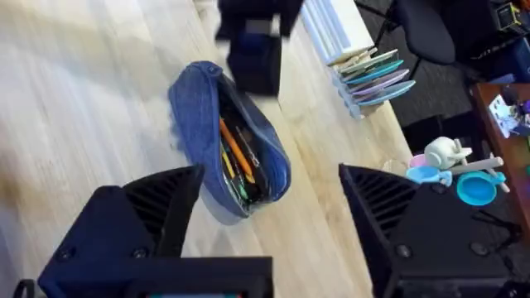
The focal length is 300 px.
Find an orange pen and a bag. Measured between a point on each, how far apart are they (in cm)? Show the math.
Orange pen: pixel (228, 137), depth ≈ 43.7 cm
Bag: pixel (212, 108), depth ≈ 38.4 cm
Offset across the image ≈ 3.9 cm
Depth offset = 43.7 − 38.4 = 5.3 cm
Straight-line distance = √(offset across the image² + depth offset²) = √(3.9² + 5.3²) = 6.6 cm
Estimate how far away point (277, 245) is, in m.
0.483
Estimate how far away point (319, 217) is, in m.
0.537
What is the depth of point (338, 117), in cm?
62.5
